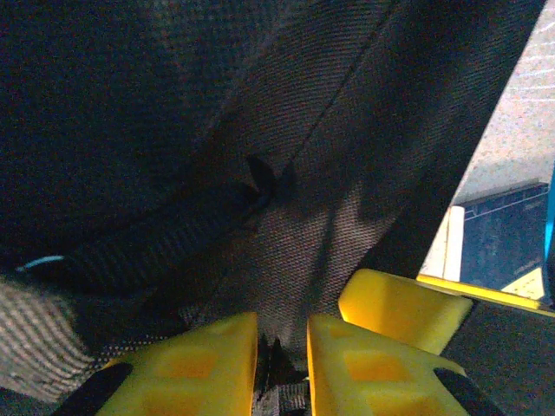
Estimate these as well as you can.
The surface at (530, 123) appears at a camera distance of 31.3 centimeters.
Measured from the camera, the surface at (433, 347) is 7.9 centimeters away.
Depth-wise, of the surface at (520, 109) and the surface at (223, 360), the nearer is the surface at (223, 360).
From the look of it, the surface at (416, 377) is 6.0 centimeters from the camera.
For the surface at (539, 392) versus the surface at (468, 273), the deeper object is the surface at (468, 273).
